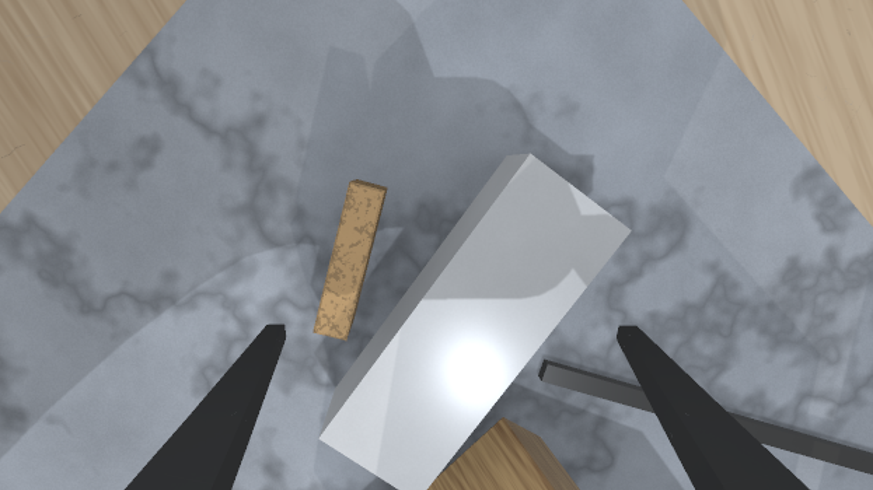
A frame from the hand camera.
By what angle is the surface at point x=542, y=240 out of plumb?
approximately 90 deg
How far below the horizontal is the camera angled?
approximately 81 deg
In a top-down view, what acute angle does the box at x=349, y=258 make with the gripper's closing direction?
approximately 75 deg
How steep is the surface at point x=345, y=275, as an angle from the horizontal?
approximately 0 deg
